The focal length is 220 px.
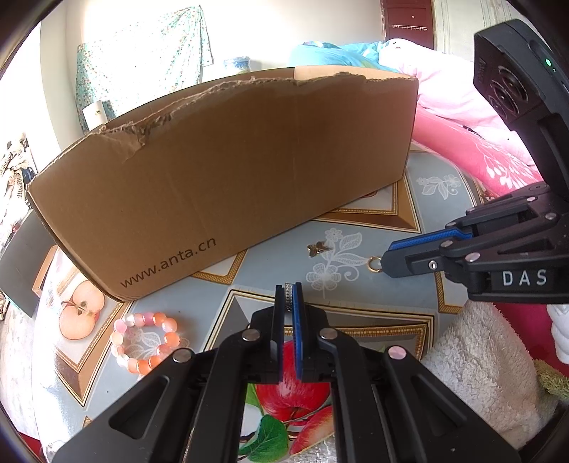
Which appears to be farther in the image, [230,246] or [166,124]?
[230,246]

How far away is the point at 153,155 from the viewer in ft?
0.27

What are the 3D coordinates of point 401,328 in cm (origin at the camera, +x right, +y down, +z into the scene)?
(6.7, 5.1, 10.5)

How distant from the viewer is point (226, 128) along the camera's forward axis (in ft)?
0.31

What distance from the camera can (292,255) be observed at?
0.15 metres

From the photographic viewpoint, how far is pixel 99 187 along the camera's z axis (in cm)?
7.5

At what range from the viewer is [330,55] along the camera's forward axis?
39.0cm

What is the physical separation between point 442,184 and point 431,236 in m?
0.13

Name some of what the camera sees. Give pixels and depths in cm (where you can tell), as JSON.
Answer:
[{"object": "peach bead bracelet", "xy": [143, 342]}, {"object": "patterned counter", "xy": [359, 320], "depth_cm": 11.3}]

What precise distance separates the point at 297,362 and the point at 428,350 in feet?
0.27

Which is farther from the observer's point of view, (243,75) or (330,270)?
(243,75)

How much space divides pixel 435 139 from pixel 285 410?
1.239 feet

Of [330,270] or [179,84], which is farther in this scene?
[179,84]

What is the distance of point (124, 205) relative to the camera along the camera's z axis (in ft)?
0.29

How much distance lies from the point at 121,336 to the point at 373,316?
0.16m

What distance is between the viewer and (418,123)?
28.7 cm

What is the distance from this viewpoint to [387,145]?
0.525 ft

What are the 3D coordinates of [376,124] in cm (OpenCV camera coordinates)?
(7.0, -8.7, 13.9)
